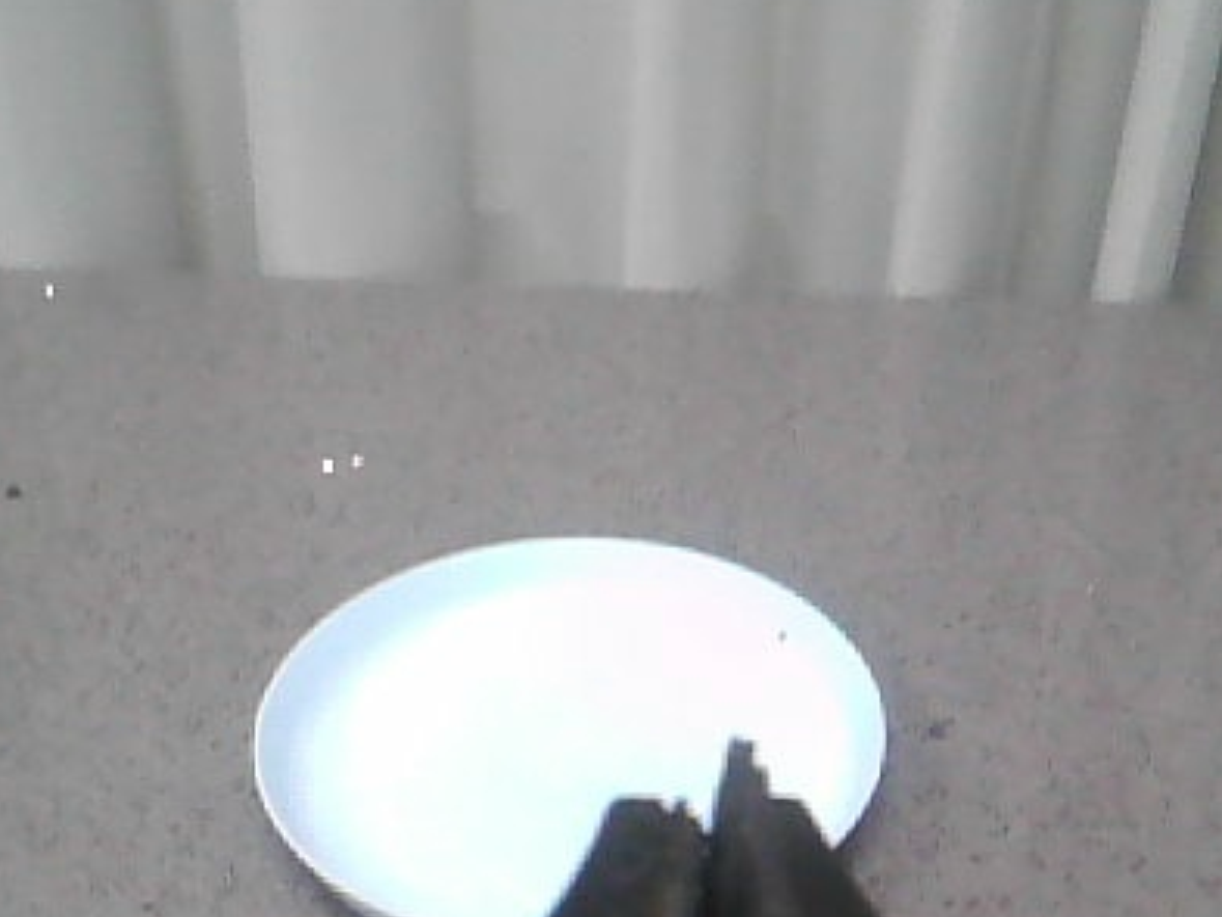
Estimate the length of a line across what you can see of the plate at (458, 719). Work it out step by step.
True size ~ 18.4 cm
Edges: (275, 826), (838, 630)
Size in pixels = sqrt((838 - 275)**2 + (826 - 630)**2) = 596 px
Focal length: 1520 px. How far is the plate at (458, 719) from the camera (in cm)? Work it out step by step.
Distance from the camera = focal length * true size / size in pixels = 1520 * 18.4 / 596 = 46.9 cm
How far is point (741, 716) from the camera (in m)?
0.485
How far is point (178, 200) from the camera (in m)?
0.762
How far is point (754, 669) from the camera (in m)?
0.499
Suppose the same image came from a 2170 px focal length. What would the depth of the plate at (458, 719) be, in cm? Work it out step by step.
Distance from the camera = focal length * true size / size in pixels = 2170 * 18.4 / 596 = 67.0 cm
